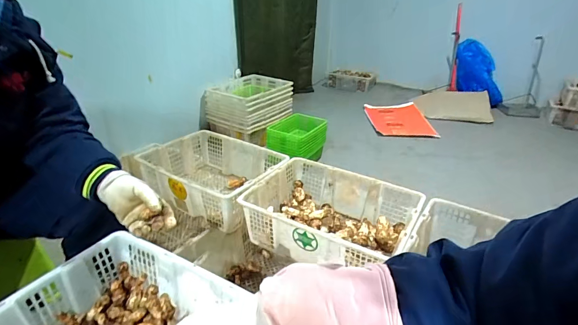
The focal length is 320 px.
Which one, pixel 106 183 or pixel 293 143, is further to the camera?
pixel 293 143

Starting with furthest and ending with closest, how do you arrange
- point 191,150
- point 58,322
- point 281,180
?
point 191,150 > point 281,180 > point 58,322

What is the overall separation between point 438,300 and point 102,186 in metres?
0.613

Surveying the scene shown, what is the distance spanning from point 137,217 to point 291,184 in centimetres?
66.8

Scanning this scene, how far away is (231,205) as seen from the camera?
1.046 metres

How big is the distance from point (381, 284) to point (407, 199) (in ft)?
2.568

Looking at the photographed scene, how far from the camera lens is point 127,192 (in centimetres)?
61.9

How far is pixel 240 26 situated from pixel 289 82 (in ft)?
1.846

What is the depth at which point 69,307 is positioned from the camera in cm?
63.8

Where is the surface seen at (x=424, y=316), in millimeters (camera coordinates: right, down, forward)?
(125, 142, 298)

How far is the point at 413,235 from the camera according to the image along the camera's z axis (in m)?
0.832

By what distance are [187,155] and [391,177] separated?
1.323 meters

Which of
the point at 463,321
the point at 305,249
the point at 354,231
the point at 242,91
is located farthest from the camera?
the point at 242,91

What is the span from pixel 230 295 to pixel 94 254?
31.7 cm

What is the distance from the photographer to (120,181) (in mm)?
629

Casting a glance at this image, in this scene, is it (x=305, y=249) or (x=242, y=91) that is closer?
(x=305, y=249)

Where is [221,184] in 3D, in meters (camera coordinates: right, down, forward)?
(-0.283, 0.094, 1.362)

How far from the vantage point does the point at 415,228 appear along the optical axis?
866mm

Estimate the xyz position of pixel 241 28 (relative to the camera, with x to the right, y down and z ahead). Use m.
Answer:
(-0.356, -1.000, 2.416)

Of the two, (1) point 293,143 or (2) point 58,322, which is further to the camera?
(1) point 293,143

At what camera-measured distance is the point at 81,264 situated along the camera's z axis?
0.646 meters

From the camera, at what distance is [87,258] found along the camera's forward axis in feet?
2.166

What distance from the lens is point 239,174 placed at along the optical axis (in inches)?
57.10
